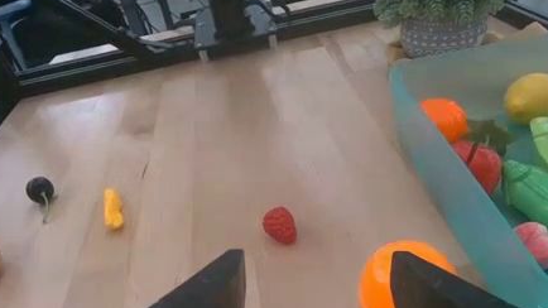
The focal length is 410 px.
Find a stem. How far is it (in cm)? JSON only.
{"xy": [46, 206], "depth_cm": 39.4}
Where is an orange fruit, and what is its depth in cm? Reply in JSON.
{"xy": [379, 290], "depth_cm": 22.5}
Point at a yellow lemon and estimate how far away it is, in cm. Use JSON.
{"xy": [534, 96], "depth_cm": 34.0}
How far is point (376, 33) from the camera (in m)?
0.600
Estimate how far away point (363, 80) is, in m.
0.491
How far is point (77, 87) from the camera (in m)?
0.628
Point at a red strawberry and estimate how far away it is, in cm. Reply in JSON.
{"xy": [279, 224], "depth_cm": 30.3}
